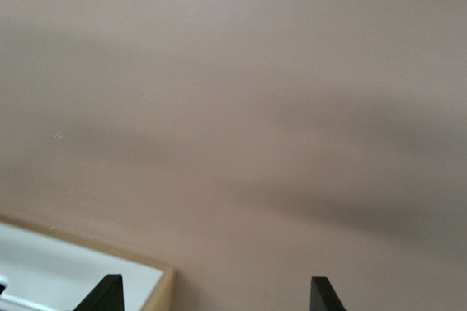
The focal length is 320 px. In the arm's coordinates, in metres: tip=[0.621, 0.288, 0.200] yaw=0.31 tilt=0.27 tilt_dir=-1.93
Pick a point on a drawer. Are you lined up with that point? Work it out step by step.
Drawer: pixel (49, 277)
Spot straight below the gripper: (260, 164)
Error right in the picture ≈ -0.230 m
Error up in the picture ≈ -0.122 m
Picture right, in the arm's axes = (cos(yaw), sin(yaw)) = (cos(0.31), sin(0.31)) = (0.952, 0.305)
Picture up, in the arm's axes = (-sin(yaw), cos(yaw)) = (-0.305, 0.952)
Move = error right × picture right + error up × picture up = -0.230 × (0.952, 0.305) + (-0.122) × (-0.305, 0.952) = (-0.182, -0.186) m
New position = tip + move = (0.621, 0.288) + (-0.182, -0.186) = (0.439, 0.102) m
Distance to move = √((-0.182)² + (-0.186)²) = 0.260 m
Lined up (within 0.02 m)? 0.260 ≥ 0.02, so no
